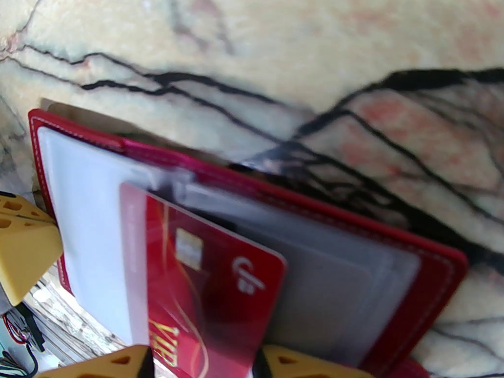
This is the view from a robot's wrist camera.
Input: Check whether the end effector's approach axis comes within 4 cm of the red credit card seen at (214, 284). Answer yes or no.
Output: yes
